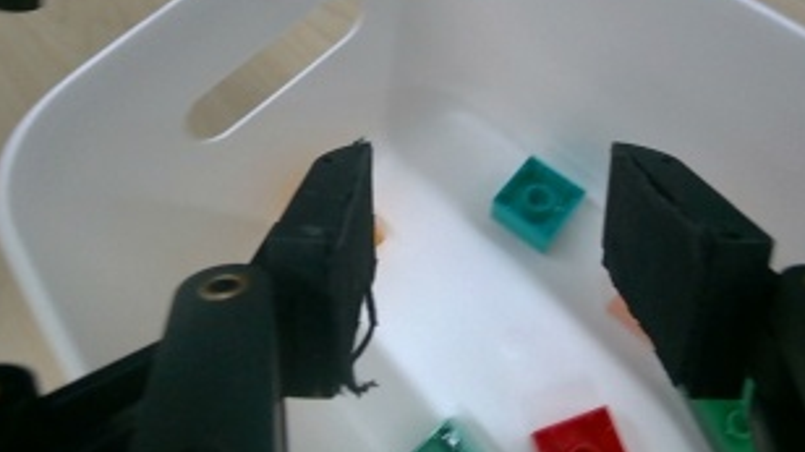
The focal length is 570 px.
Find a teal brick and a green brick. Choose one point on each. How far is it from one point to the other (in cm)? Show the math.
Teal brick: pixel (539, 202), depth ≈ 26.5 cm
Green brick: pixel (727, 424), depth ≈ 21.2 cm
Gap across the image ≈ 10.0 cm
Depth gap = 26.5 − 21.2 = 5.3 cm
Total distance = √(gap across the image² + depth gap²) = √(10.0² + 5.3²) = 11.3 cm
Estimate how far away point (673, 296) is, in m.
0.077
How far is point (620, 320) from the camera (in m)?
0.254
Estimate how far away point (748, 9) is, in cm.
15.6
